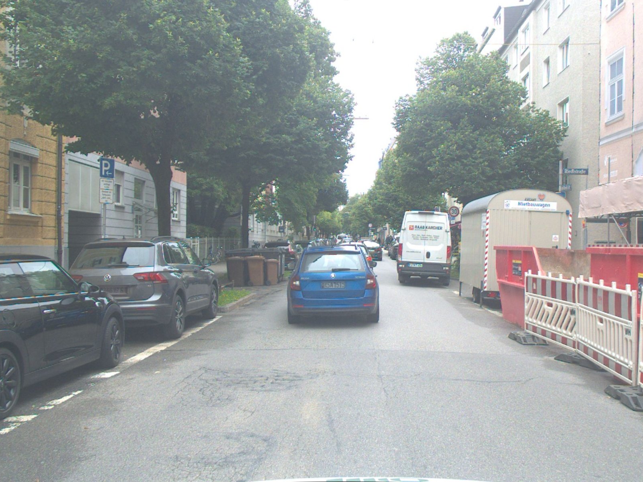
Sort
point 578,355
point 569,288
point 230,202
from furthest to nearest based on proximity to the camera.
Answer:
point 230,202
point 569,288
point 578,355

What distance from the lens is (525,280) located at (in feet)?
39.8

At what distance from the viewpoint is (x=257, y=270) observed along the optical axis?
24151mm

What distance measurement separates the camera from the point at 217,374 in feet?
25.1

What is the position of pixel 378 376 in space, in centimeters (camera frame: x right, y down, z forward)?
(65, 148, 740)

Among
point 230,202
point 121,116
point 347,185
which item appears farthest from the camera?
point 347,185

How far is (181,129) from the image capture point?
18040 millimetres

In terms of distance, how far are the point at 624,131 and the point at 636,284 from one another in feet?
51.2

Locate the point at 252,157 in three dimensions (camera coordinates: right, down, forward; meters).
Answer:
(-2.71, -3.12, 25.60)

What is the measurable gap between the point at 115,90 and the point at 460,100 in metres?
19.2

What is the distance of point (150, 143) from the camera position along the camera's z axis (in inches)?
646

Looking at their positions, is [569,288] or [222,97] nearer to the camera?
[569,288]

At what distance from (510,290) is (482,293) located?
2768mm

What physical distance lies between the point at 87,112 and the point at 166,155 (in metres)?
3.55

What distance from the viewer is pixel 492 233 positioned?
16097 mm

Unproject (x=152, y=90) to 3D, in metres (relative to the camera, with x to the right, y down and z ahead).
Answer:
(-3.40, -2.87, 13.12)

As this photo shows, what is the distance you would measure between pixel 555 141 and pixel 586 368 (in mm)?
23439

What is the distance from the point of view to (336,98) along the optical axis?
88.3 ft

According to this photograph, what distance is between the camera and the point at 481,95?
96.2ft

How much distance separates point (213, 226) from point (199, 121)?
1155 inches

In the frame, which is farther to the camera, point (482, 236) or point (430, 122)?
point (430, 122)

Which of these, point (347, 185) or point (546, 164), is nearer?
point (546, 164)

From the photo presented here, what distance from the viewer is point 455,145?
28005 mm
